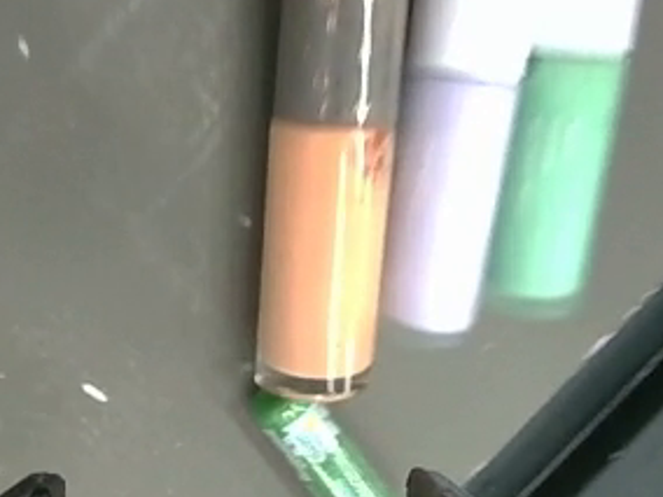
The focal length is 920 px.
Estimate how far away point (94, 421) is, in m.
0.252
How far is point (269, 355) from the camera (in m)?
0.245
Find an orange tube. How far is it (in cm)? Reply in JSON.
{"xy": [327, 213], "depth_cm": 22.7}
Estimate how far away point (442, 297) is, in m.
0.244
